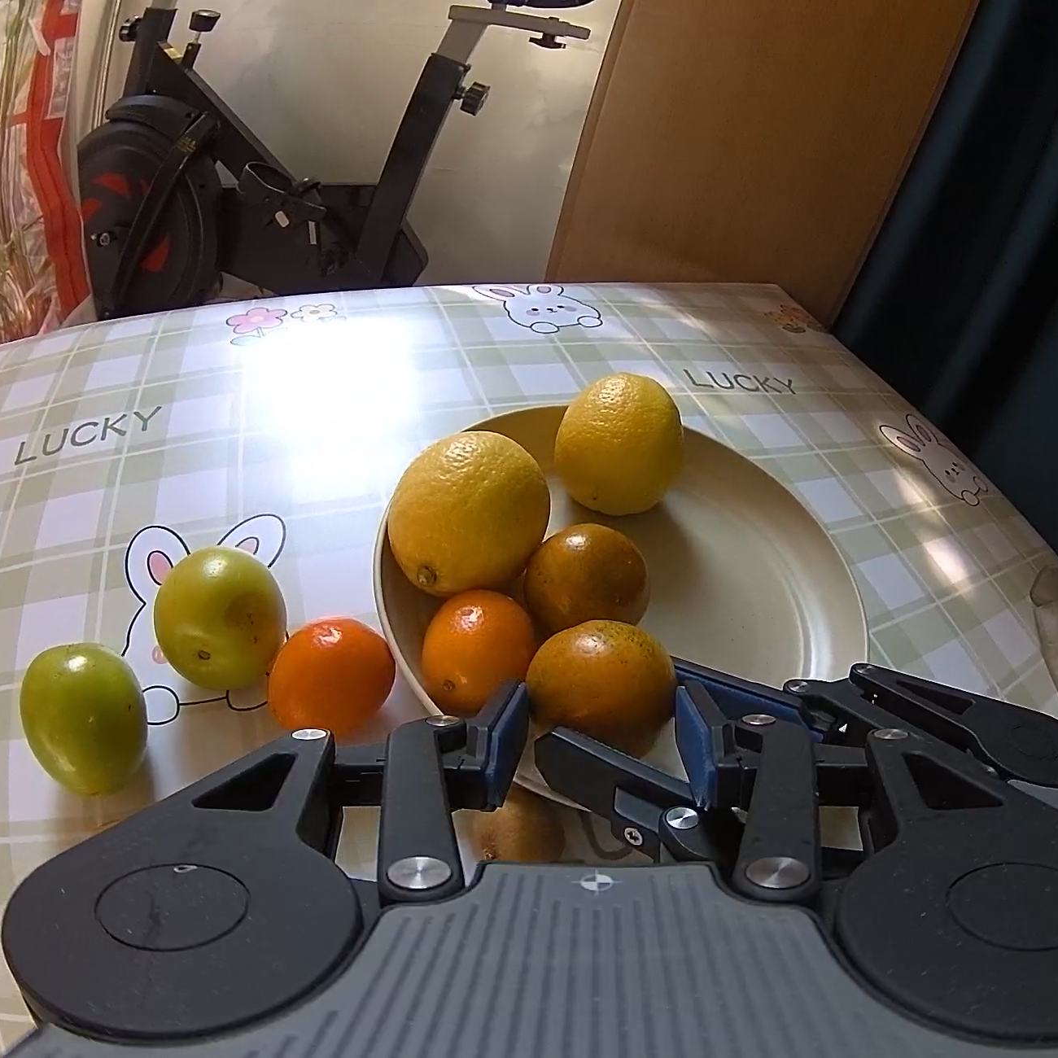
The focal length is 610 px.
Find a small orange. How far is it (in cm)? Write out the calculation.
Position in the image: (475, 651)
Endpoints: (424, 683), (525, 611)
Span in pixels = sqrt((525 - 424)^2 + (683 - 611)^2) = 124 px
Real span ≈ 3.9 cm
Depth = focal length * real span / span in pixels = 610 * 3.9 / 124 = 19.2 cm
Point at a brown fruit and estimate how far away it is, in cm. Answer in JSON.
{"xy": [522, 825], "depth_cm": 15.5}
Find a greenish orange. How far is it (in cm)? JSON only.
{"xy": [601, 679], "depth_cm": 14.1}
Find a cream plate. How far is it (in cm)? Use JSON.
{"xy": [773, 587], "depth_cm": 26.0}
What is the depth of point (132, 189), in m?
0.69
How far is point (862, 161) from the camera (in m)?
0.46
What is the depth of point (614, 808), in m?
0.12
